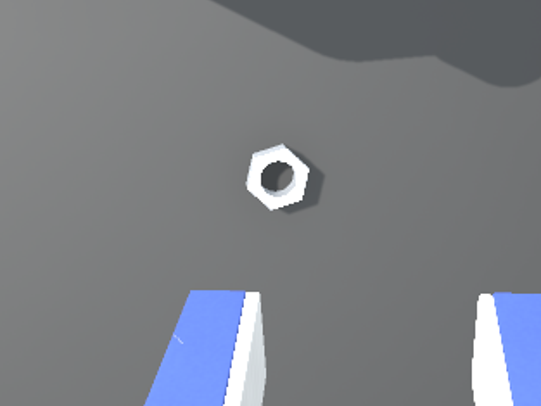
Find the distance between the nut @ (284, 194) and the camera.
It's 24.7 centimeters away.

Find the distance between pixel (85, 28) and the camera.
It's 23.8 centimeters away.

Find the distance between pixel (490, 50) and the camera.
It's 24.9 centimeters away.

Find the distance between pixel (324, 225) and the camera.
It's 25.6 centimeters away.

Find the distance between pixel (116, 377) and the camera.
It's 26.1 centimeters away.

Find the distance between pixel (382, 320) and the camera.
It's 26.4 centimeters away.

